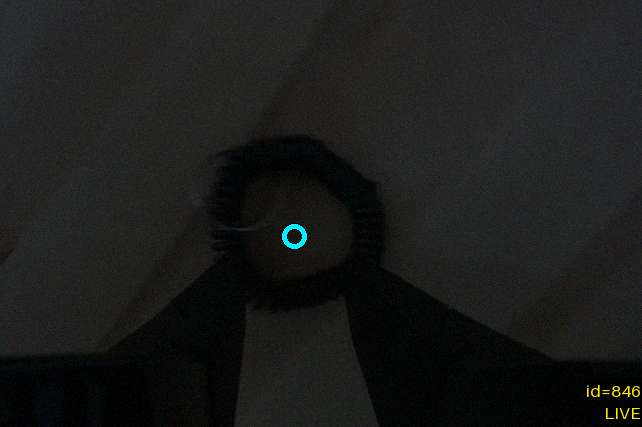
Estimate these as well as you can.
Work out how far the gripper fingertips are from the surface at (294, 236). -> 2.7 centimetres
